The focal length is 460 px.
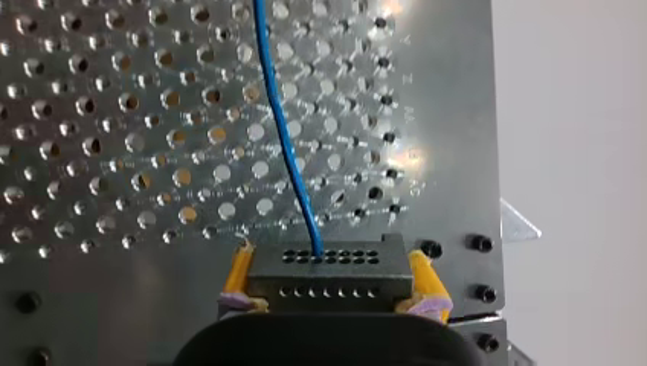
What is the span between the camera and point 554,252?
0.969 ft

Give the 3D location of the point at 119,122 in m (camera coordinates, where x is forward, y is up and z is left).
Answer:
(0.228, 0.036, 0.102)

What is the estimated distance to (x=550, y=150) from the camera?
0.920ft

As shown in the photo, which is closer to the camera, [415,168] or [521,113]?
[415,168]

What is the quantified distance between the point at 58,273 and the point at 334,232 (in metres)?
0.14

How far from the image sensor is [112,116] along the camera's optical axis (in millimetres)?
227

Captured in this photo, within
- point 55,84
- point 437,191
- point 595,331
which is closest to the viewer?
point 55,84

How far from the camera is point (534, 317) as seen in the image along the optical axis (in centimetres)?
30.3

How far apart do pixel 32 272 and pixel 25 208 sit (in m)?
0.03

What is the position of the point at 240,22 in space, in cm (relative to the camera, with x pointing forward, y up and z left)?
(23.0, 8.7, 4.2)

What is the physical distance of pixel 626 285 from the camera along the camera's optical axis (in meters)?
0.31

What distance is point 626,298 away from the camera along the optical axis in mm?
309

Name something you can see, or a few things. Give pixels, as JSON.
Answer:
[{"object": "connector", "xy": [324, 278]}]

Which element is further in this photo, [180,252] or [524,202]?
[524,202]

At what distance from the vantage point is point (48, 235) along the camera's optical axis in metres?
0.23

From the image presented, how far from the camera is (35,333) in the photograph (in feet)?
0.77

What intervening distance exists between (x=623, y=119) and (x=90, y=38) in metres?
0.30

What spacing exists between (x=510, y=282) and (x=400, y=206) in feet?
0.33
